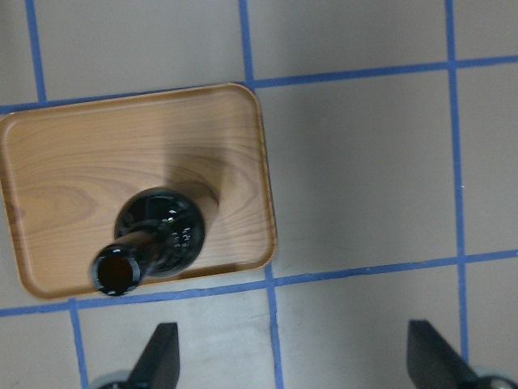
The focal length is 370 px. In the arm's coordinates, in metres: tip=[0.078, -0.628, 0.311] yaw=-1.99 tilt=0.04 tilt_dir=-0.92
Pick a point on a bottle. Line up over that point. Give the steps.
Bottle: at (160, 226)
Spot straight below the gripper: (266, 224)
Error right in the picture ≈ -0.095 m
Error up in the picture ≈ 0.021 m
Picture right, in the arm's axes = (cos(yaw), sin(yaw)) = (cos(-1.99), sin(-1.99)) = (-0.407, -0.913)
Picture up, in the arm's axes = (-sin(yaw), cos(yaw)) = (0.913, -0.407)
Move = error right × picture right + error up × picture up = -0.095 × (-0.407, -0.913) + 0.021 × (0.913, -0.407) = (0.058, 0.078) m
Target = tip + move = (0.078, -0.628) + (0.058, 0.078) = (0.136, -0.550) m
Distance to move = √(0.058² + 0.078²) = 0.097 m
Already lined up (within 0.02 m)? 0.097 ≥ 0.02, so no
